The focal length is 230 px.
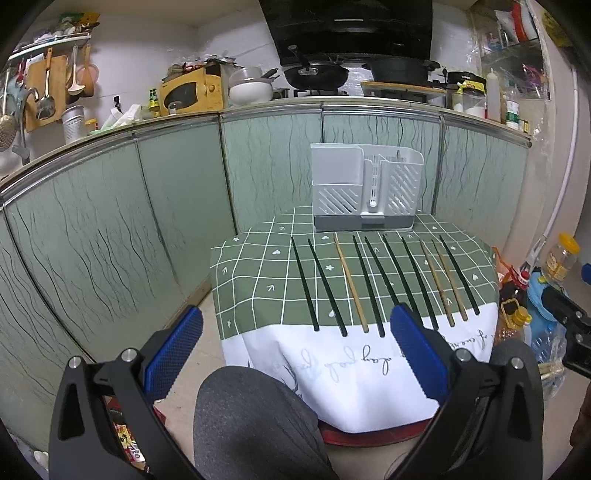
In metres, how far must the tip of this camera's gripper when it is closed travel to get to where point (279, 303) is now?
0.208

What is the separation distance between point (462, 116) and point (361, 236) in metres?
0.639

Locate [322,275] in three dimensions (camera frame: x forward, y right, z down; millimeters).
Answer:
(378, 44, 50)

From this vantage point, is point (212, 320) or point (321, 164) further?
point (212, 320)

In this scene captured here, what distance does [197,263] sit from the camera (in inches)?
34.81

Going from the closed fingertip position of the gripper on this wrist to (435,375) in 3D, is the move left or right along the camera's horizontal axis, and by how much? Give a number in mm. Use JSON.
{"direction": "right", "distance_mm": 50}

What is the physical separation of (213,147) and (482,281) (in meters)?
1.024

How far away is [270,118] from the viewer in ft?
2.617

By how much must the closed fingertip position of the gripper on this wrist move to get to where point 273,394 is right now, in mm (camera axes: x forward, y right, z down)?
(83, -25, 132)

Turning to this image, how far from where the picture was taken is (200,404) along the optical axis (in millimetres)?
185

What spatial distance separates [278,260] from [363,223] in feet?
0.660

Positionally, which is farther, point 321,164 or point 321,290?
point 321,164

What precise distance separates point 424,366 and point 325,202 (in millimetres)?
422

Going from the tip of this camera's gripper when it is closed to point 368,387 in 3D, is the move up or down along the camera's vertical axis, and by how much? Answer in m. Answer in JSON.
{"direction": "down", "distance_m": 0.125}

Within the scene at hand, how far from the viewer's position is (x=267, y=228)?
52.6 centimetres

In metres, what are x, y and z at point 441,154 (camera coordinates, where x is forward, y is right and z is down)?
(0.654, 0.532, -0.330)

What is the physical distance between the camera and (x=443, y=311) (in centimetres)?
28.7

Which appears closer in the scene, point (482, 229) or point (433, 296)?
point (433, 296)

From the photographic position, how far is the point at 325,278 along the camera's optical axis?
14.54 inches

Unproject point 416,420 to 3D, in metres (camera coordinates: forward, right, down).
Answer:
(0.163, 0.130, 0.189)

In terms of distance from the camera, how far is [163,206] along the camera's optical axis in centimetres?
67.1

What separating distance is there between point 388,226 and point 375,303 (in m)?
0.233

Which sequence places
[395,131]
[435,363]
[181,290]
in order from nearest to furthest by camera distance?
[435,363] < [395,131] < [181,290]

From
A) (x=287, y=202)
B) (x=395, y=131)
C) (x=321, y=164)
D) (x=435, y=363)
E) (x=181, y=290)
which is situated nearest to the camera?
(x=435, y=363)

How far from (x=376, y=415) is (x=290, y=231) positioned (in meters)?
0.409

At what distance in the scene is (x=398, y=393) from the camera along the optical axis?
0.194 metres

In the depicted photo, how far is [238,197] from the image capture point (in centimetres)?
103.6
